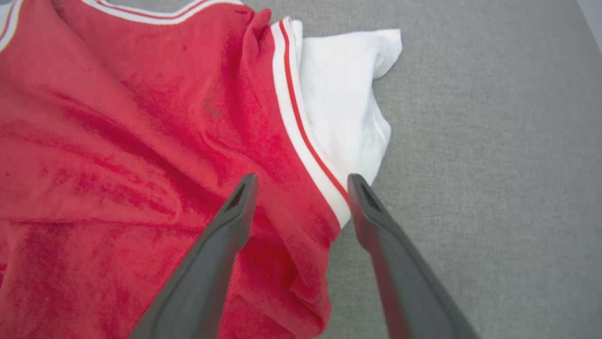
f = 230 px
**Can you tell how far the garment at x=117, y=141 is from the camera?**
14.3cm.

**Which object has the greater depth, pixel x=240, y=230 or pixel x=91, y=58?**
Pixel x=91, y=58.

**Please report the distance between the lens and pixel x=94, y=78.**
14.5cm.

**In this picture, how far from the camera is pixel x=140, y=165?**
14.1cm.

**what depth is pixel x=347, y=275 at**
14.6cm.

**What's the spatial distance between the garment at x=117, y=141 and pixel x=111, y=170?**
1.9cm.

